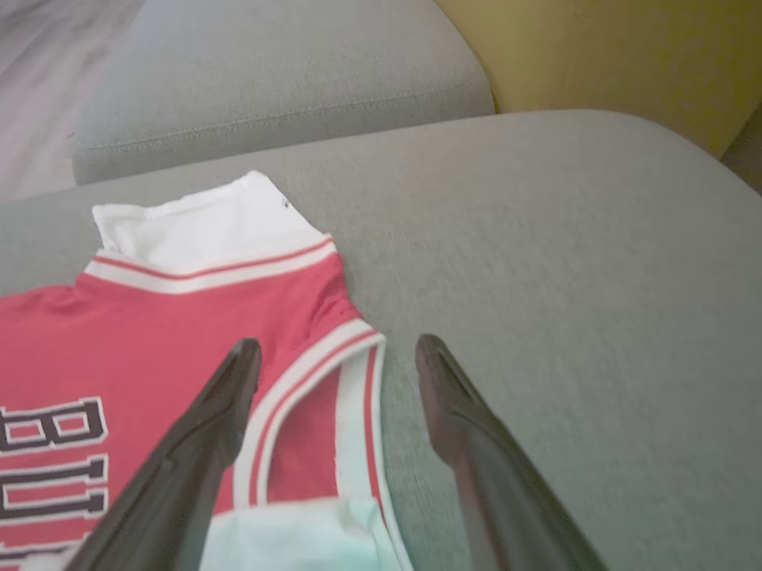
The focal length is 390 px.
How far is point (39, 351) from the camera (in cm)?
22.5
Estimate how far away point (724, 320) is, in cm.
20.4
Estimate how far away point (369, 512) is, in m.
0.162
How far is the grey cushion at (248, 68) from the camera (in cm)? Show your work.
True size ≈ 49.6 cm
Endpoints: (92, 95), (457, 33)
Apparent size = √((457 − 92)² + (95 − 33)²) = 370 px
Distance from the camera = focal length × true size ÷ apparent size = 390 × 49.6 ÷ 370 = 52.3 cm
